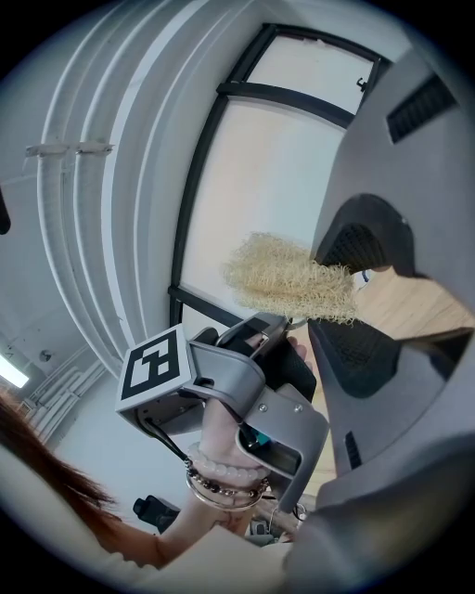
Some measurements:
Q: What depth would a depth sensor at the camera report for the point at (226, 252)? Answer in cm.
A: 101.3 cm
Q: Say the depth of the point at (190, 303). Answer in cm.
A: 128.9 cm
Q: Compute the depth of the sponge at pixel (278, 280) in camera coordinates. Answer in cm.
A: 9.5 cm
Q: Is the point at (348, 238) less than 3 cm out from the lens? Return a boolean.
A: False
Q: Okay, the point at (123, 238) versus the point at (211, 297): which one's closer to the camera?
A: The point at (123, 238)
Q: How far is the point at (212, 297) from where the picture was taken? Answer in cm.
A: 127.8 cm
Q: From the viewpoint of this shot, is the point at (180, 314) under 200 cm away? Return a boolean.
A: True
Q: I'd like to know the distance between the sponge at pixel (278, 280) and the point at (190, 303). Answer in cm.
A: 129.5 cm
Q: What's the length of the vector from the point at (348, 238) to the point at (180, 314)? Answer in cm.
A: 160.6 cm
